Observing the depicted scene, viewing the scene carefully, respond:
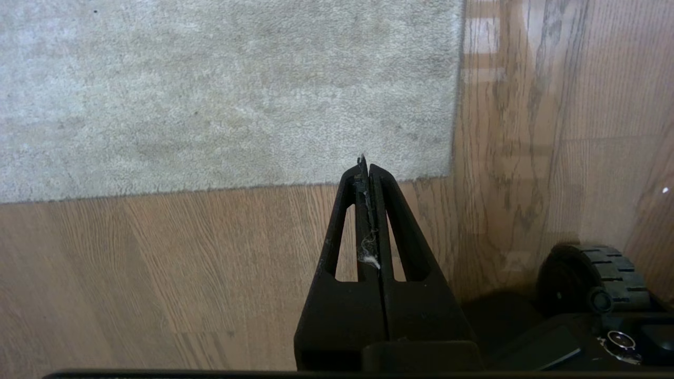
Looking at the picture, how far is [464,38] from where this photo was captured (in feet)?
1.338

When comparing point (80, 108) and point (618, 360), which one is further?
point (80, 108)

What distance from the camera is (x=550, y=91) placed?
0.430 meters

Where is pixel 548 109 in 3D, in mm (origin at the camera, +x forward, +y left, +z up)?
(439, -279, 117)

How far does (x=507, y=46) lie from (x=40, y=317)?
3.004ft

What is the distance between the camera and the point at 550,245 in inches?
20.66

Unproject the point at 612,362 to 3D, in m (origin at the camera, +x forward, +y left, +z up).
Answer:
(0.305, -0.251, -0.148)

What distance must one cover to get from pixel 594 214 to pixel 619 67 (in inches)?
8.19

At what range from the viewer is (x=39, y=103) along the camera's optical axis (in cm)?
45.3

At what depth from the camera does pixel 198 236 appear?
1.765ft

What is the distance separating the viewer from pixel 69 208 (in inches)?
21.06

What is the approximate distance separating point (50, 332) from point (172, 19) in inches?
26.04

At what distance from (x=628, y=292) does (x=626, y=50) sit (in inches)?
11.61

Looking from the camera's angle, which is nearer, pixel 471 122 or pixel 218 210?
pixel 471 122

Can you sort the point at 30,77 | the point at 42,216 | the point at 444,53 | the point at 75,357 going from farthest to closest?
the point at 75,357 → the point at 42,216 → the point at 30,77 → the point at 444,53

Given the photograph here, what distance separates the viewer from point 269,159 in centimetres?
47.0

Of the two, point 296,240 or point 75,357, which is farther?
point 75,357

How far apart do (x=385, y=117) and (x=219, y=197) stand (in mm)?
267

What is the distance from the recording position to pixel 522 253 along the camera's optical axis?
0.533 meters

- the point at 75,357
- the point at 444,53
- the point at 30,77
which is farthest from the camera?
the point at 75,357

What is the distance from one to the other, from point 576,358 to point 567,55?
34.6cm

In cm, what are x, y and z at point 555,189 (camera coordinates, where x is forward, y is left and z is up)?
(48.6, -31.8, 1.3)

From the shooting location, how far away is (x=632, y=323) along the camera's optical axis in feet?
1.136
